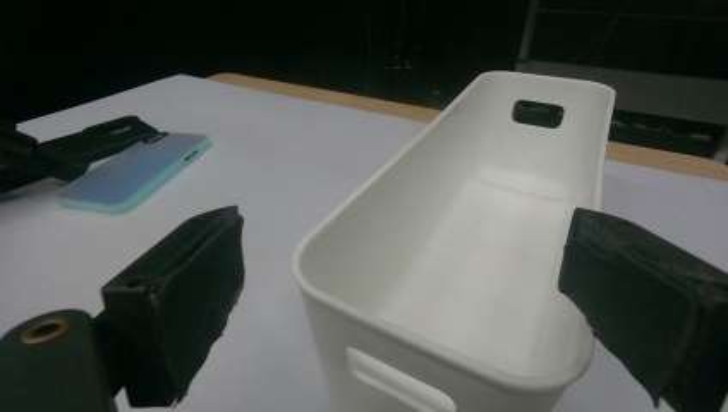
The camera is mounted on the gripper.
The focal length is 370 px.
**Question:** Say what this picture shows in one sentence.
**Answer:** An empty white bin stands on a white tabletop between two black gripper fingers, with a phone in a light blue case lying to the left.

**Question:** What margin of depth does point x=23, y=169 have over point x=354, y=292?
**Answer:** 131 mm

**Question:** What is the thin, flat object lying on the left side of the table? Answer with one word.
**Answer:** Phone

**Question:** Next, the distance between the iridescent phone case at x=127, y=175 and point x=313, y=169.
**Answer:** 180 mm

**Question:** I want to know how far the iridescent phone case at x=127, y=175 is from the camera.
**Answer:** 361 mm

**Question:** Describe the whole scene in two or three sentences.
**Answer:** A long white bin with rounded corners and handle slots at its ends sits on a white table with a wood-coloured edge, and it is empty. To its left lies a light blue and purple phone or phone case, with a black gripper-like part reaching over it from the left. Two dark gripper fingers frame the view at the bottom, and the background is mostly dark.

